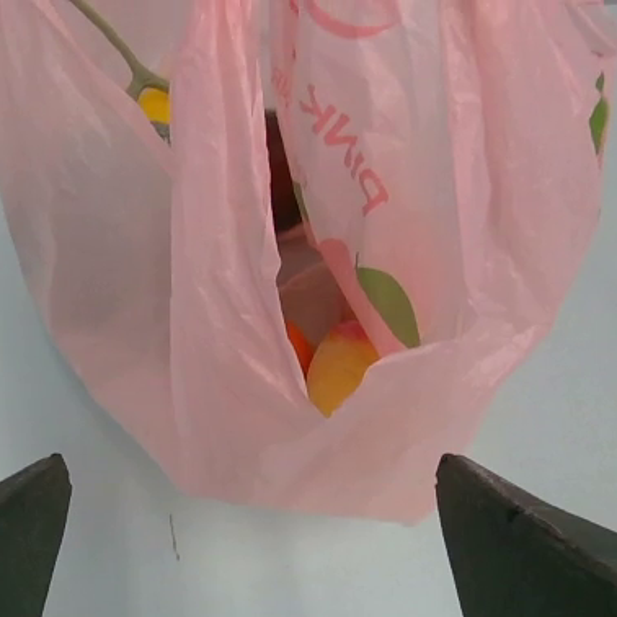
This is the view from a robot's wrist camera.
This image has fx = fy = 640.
Operator: which way to nudge the arm for the bag at pixel (444, 121), left or right
Robot: Right.
